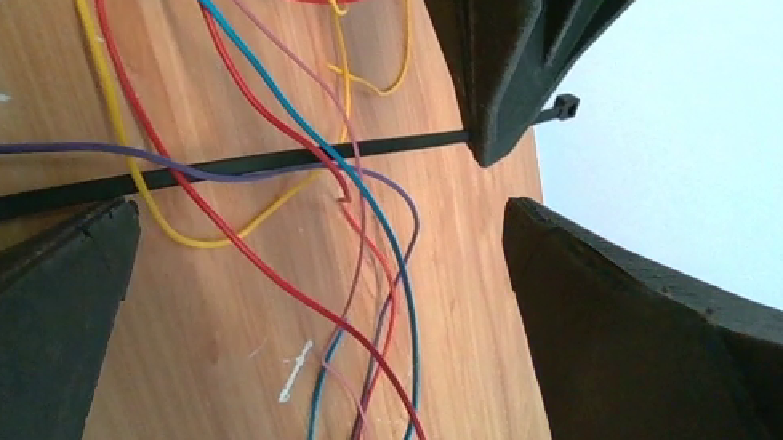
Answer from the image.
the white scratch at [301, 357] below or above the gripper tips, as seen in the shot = below
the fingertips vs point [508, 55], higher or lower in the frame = lower
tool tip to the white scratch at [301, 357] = 94 mm
